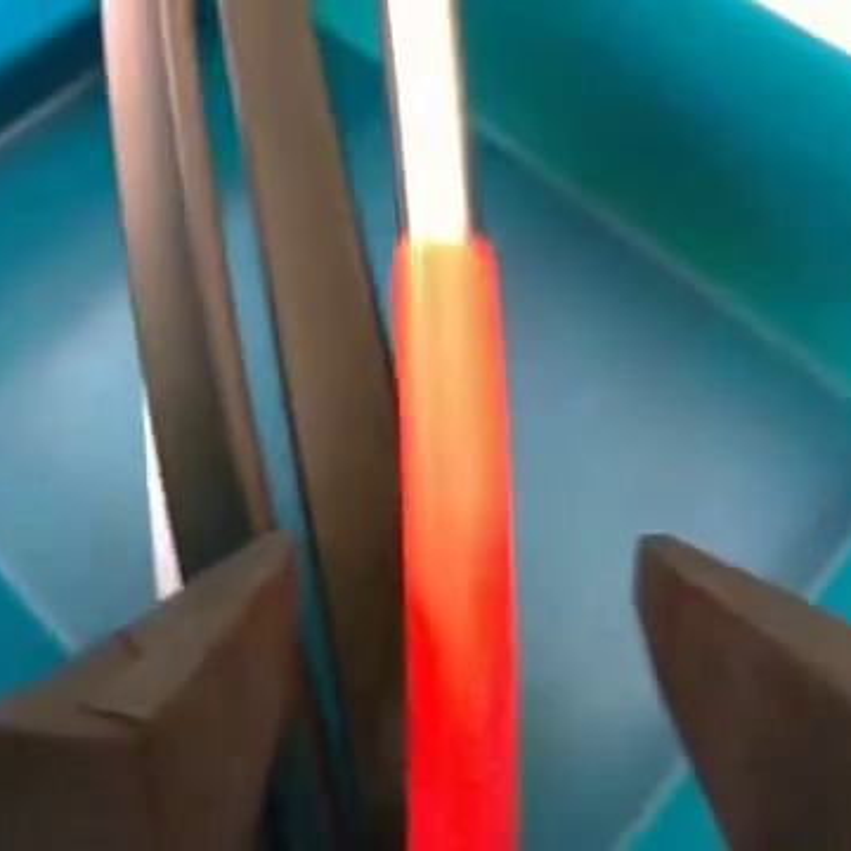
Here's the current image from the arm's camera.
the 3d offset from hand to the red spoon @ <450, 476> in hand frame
Left 0.2 cm / up 1.0 cm / forward 1.0 cm.
